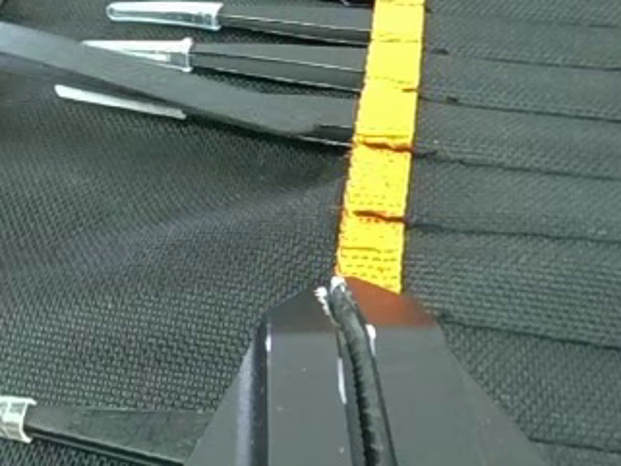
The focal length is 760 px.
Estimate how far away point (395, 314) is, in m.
0.09
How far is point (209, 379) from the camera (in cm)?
10.6
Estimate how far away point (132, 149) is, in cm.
13.7
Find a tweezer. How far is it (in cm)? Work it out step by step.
Pixel: (325, 24)
Opposite edges: (107, 10), (369, 27)
Apparent span = √((369 - 107)² + (27 - 10)²) = 263 px
True span ≈ 5.5 cm
Distance from the camera = focal length · true span / apparent span = 760 · 5.5 / 263 = 15.9 cm
